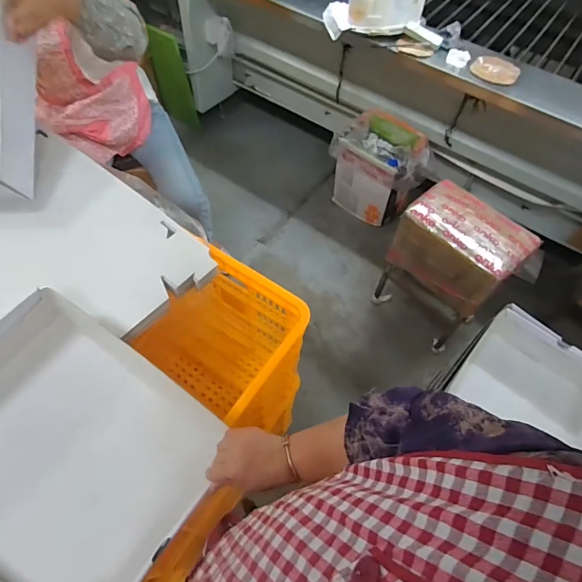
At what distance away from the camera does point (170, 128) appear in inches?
53.85

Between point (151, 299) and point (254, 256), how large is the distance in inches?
41.92

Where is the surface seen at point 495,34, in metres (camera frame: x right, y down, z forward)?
(0.855, -1.072, 1.697)

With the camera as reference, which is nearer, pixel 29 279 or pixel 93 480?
pixel 93 480

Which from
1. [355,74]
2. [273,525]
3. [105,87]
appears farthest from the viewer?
[355,74]

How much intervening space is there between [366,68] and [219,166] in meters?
0.844

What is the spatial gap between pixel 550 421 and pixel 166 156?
4.384ft

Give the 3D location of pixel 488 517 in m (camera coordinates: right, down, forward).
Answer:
(0.113, 0.130, 0.232)

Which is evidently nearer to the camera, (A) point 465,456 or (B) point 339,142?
(A) point 465,456

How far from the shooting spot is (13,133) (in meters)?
0.783

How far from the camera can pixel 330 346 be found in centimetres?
158.8

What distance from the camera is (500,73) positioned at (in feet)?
4.327

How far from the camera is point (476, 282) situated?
3.965 feet

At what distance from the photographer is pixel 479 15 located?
1.729 metres

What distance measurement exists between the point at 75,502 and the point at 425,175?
1.682 metres

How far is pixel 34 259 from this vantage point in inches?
29.24

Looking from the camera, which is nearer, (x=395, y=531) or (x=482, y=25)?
(x=395, y=531)

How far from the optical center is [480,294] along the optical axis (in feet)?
4.026

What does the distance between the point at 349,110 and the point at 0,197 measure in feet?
4.829

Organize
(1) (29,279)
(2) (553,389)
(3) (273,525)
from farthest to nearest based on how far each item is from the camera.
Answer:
(2) (553,389)
(1) (29,279)
(3) (273,525)

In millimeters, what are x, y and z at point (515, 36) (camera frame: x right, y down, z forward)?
(919, -1040, 1660)

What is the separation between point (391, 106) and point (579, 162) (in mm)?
723

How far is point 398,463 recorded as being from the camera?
313mm
